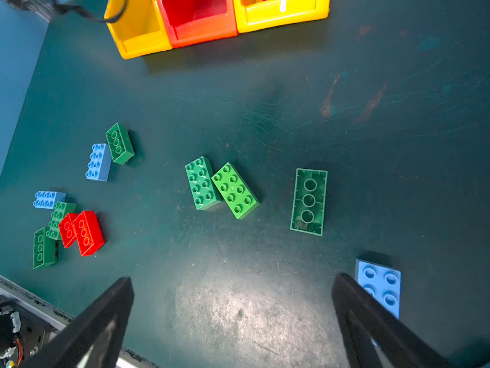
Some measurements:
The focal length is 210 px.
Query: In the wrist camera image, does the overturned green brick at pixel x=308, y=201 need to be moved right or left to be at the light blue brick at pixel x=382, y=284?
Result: right
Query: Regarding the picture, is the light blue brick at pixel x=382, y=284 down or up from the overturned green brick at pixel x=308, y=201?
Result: down
